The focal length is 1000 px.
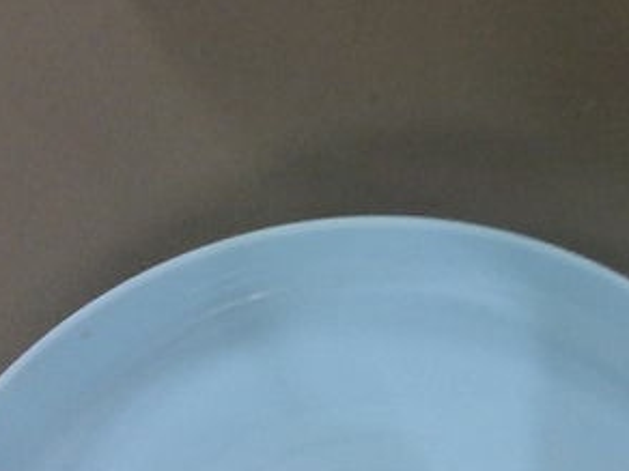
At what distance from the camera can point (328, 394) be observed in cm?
21.8

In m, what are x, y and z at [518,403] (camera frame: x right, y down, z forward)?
(0.044, 0.036, 0.213)

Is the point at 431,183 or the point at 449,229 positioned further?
the point at 431,183

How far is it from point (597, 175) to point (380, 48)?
0.057 m

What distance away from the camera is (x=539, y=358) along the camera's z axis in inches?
8.27

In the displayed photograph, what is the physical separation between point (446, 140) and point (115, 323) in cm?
8.1

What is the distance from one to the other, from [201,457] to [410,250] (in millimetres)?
64

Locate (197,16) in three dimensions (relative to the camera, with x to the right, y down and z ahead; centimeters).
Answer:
(-2.6, -5.0, 23.1)

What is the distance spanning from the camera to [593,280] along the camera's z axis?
198 millimetres

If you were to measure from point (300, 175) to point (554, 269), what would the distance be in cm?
6.3

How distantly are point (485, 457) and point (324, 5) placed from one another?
0.351ft

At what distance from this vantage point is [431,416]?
0.216m

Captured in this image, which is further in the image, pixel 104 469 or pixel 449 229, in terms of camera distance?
pixel 104 469

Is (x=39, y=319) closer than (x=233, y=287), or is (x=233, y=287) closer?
(x=233, y=287)

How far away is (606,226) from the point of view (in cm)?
21.8

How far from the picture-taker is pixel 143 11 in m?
0.233

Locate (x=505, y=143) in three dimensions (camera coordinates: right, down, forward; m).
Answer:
(0.043, -0.021, 0.222)

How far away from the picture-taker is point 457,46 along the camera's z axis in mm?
223

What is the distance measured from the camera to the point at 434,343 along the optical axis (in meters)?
0.214

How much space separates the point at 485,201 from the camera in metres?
0.222

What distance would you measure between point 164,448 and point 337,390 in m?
0.038
